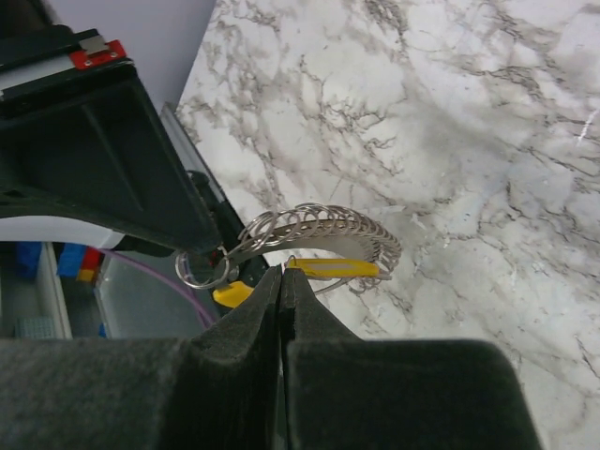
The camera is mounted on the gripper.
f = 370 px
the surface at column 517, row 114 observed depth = 264 mm
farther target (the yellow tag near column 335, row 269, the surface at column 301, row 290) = The yellow tag near column 335, row 269
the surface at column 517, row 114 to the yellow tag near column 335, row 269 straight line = 183 mm
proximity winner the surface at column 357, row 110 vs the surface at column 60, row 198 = The surface at column 60, row 198
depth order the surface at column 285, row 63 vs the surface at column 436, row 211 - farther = The surface at column 285, row 63
